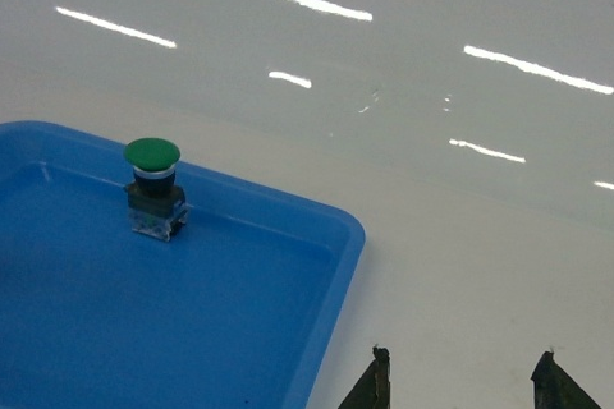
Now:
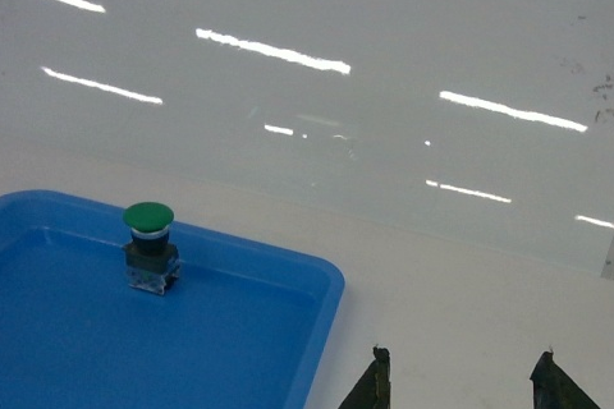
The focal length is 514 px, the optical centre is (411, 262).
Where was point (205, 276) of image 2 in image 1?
[214, 223]
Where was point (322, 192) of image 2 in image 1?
[343, 138]
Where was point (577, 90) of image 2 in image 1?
out of view
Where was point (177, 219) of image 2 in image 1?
[185, 159]
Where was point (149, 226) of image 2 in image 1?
[152, 165]
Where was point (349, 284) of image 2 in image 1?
[370, 239]
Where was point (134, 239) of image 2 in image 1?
[137, 179]
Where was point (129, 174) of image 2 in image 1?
[136, 110]
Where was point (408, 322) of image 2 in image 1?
[432, 283]
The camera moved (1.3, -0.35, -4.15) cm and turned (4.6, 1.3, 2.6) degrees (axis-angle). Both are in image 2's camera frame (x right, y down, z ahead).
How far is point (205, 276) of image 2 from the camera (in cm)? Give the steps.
Match in image 1: (214, 223)
Lens distortion: small
With the camera's turn undone = (214, 223) rotated by (-4.6, -1.3, -2.6) degrees = (200, 273)
Disparity in x = 200 - 205 = -5 px, too small to triangulate
Estimated depth: about 48.4 cm
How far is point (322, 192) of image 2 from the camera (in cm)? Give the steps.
Match in image 1: (343, 138)
Lens distortion: small
With the camera's turn undone = (343, 138) rotated by (-4.6, -1.3, -2.6) degrees = (328, 184)
Disparity in y = 184 - 192 = -8 px, too small to triangulate
Estimated depth: about 64.7 cm
